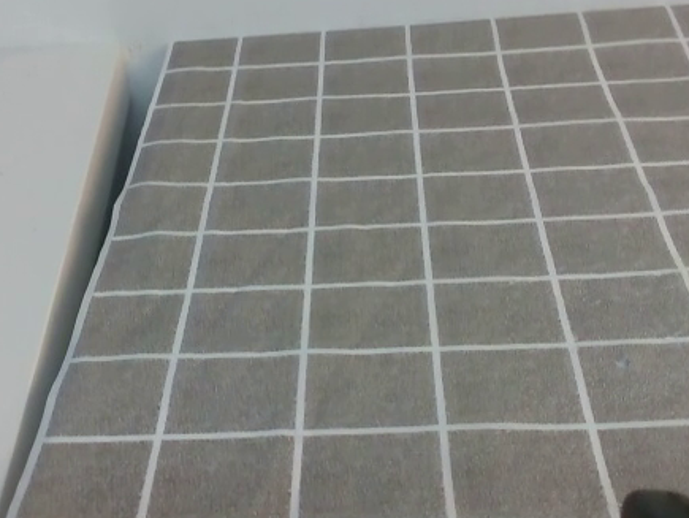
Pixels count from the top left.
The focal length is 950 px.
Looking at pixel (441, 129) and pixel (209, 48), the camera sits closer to pixel (441, 129).
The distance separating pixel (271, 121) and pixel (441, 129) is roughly 8.9 cm.
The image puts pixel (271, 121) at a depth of 50.8 cm.
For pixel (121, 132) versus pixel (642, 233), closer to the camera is pixel (642, 233).
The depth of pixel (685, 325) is 35.9 cm.
